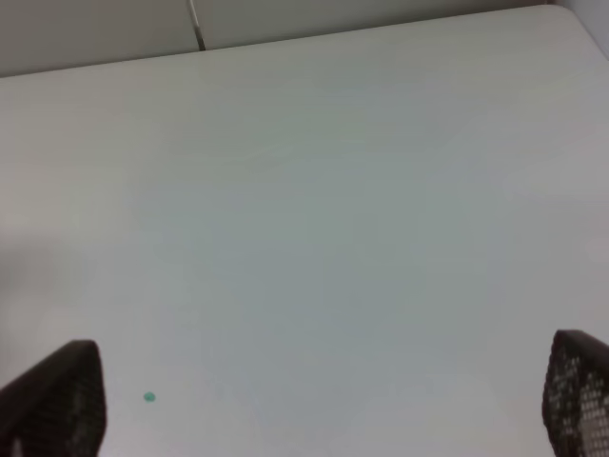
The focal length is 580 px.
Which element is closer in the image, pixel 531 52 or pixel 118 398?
pixel 118 398

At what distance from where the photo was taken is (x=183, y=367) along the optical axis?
409 mm

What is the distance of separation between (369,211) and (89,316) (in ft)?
0.775

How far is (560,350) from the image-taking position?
122 mm

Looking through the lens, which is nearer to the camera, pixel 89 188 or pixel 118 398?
pixel 118 398

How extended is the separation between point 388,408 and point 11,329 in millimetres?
284

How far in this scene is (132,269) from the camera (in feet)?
1.536

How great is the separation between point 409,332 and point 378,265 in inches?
2.47

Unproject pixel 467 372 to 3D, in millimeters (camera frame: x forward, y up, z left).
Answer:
(390, -95, -107)

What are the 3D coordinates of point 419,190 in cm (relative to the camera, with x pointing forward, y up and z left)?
(49.9, 3.4, -9.6)

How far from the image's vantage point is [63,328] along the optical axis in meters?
0.436

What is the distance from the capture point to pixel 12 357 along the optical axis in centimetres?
42.4

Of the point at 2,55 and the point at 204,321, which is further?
the point at 2,55

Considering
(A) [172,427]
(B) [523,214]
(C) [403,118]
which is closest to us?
(A) [172,427]

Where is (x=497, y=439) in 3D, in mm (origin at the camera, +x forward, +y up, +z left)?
(361, -129, -117)

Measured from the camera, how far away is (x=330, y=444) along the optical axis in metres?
0.367

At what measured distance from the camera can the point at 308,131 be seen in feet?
1.839

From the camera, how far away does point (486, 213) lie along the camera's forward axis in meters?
0.477

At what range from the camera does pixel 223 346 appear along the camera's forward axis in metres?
0.418

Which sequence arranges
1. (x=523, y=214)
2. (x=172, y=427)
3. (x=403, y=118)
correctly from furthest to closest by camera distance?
(x=403, y=118) > (x=523, y=214) > (x=172, y=427)

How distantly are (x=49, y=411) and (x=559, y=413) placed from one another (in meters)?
0.098

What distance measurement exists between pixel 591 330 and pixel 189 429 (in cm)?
27.9

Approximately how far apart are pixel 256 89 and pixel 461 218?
10.38 inches
